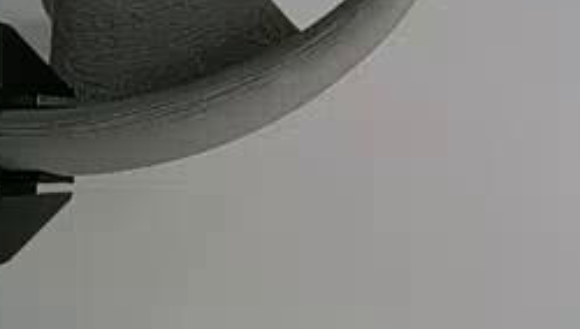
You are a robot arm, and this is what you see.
**Question:** What's the camera depth reading for the surface at (184,47)?
**Answer:** It's roughly 149 mm from the lens.

**Question:** i need the depth for the wheel seen at (244,110)
**Answer:** 129 mm or so.

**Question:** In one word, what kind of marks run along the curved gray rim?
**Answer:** Lines

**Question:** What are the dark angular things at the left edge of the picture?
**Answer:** Your gripper's fingers

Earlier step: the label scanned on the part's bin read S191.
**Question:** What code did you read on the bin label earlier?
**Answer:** The bin label read S191.

**Question:** What distance separates the surface at (196,235) from the camera?
**Answer:** Maybe 338 mm.

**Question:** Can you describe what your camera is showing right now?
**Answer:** A gray, curved, wheel-like object with a textured inner part sits at the upper left between dark gripper fingers, against a plain gray surface.

